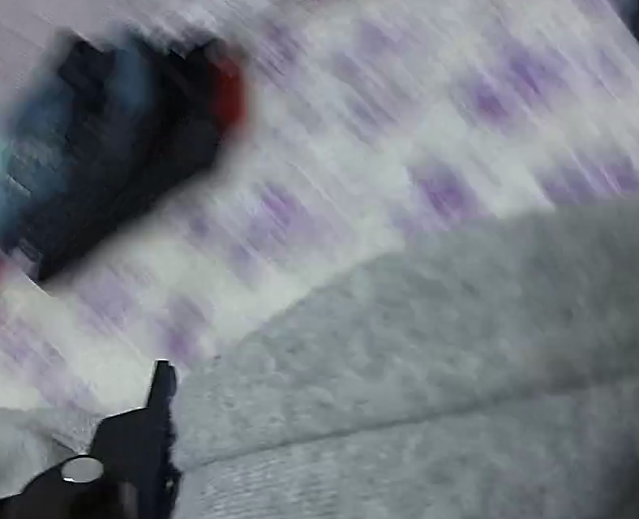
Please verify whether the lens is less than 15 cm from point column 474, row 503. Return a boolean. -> true
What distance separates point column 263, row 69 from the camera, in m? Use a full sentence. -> The camera is separated from point column 263, row 69 by 0.435 m.
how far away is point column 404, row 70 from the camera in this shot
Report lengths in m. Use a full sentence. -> The range from the camera to point column 404, row 70 is 0.301 m.
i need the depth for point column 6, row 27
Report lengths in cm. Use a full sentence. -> Point column 6, row 27 appears at a camera distance of 60.2 cm.
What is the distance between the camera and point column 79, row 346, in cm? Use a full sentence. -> The depth of point column 79, row 346 is 33.6 cm.
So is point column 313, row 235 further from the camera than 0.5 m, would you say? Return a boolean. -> false
